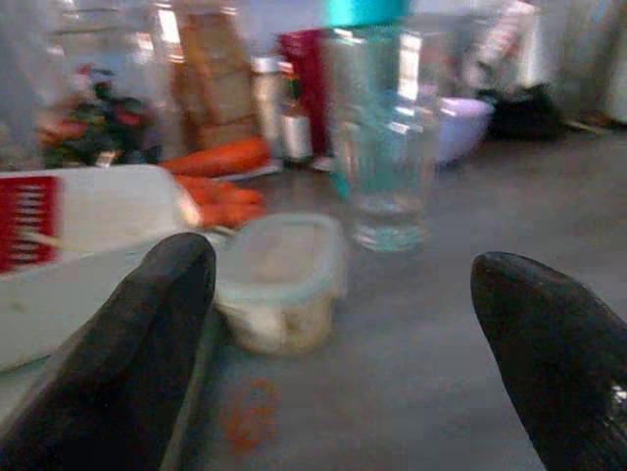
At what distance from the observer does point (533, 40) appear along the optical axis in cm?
50.7

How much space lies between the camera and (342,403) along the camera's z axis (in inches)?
6.97

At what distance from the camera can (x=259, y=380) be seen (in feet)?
0.634

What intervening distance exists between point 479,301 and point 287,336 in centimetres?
10.7

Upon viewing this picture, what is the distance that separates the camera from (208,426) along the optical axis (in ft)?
0.562

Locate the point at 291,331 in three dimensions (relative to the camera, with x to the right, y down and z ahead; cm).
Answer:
(-1.2, 4.5, 18.5)

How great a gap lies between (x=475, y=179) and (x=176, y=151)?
36.3 cm

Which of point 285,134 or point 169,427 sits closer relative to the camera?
point 169,427

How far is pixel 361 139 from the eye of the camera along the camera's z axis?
25.0cm

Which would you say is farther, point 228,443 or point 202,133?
point 202,133

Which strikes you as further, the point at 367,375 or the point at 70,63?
the point at 70,63

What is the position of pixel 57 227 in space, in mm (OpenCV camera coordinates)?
(-132, -3, 199)

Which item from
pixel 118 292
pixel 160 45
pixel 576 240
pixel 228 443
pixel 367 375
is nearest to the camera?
pixel 118 292

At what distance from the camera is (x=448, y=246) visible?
0.295 metres

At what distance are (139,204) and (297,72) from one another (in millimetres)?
323

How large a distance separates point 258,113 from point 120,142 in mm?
166

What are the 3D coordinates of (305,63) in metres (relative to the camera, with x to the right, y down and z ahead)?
(-0.016, -0.205, 0.476)

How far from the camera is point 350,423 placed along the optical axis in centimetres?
16.8

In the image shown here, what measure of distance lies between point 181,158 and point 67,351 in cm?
45.3

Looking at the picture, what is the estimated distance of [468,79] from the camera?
1.804ft

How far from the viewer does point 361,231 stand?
0.287 m

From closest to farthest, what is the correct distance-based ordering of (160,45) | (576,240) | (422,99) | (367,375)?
1. (367,375)
2. (422,99)
3. (576,240)
4. (160,45)

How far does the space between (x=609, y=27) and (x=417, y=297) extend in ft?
1.723
